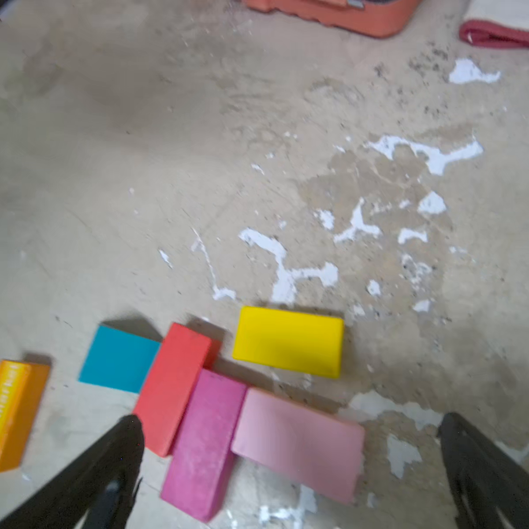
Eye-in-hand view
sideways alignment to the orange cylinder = 175 mm left
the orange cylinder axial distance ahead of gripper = 64 mm
